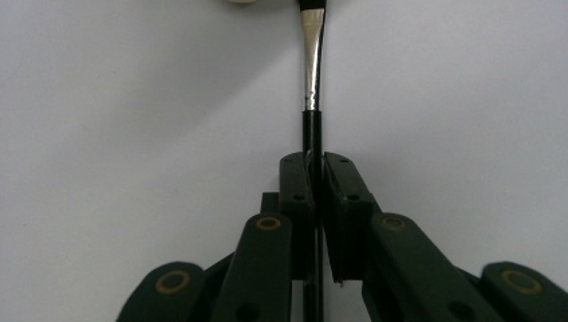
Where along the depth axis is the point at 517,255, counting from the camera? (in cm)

Roughly 10.5 centimeters.

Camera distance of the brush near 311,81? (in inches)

Roughly 4.5 inches.

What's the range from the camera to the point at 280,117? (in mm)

Roughly 115 millimeters.

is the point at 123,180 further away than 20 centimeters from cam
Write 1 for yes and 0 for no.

0

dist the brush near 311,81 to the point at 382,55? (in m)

Roughly 0.030 meters.

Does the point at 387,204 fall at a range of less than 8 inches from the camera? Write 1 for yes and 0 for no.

1

